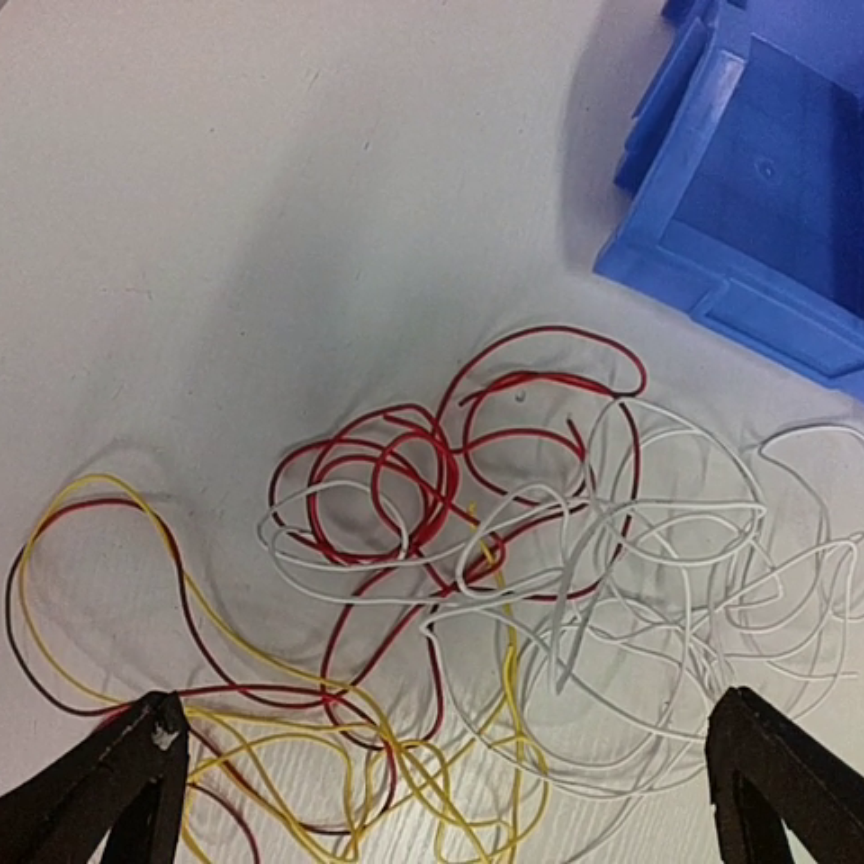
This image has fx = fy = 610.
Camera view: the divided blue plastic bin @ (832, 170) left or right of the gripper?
Right
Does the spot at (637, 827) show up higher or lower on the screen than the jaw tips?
Lower
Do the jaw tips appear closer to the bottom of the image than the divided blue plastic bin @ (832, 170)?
Yes
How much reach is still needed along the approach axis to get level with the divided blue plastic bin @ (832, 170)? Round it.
Approximately 0.24 metres
